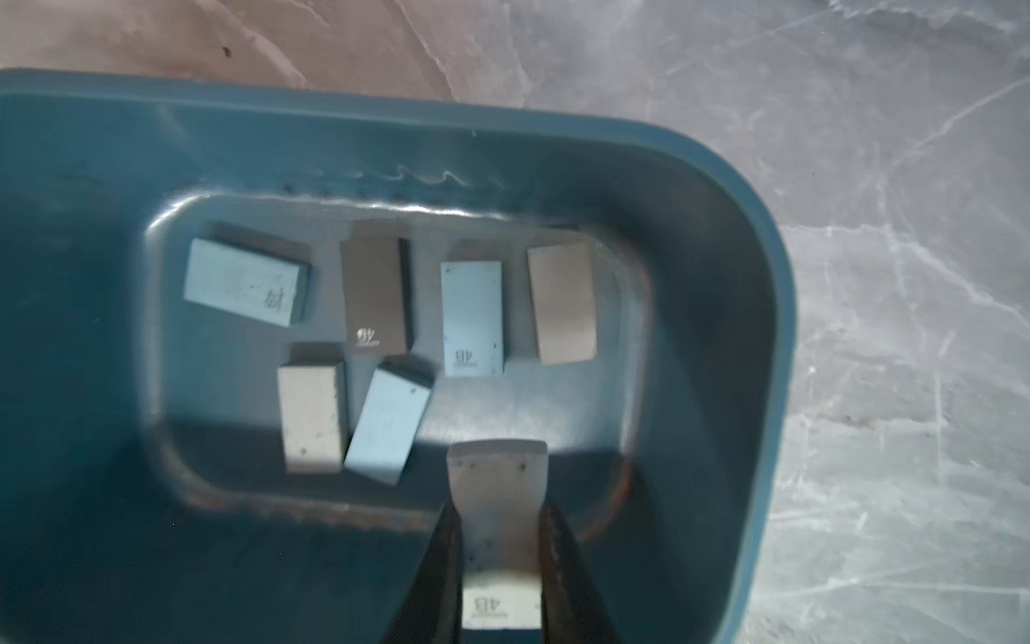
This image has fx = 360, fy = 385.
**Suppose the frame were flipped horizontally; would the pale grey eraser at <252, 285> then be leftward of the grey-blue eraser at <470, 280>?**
no

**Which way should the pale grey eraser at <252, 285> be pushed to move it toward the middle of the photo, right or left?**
right

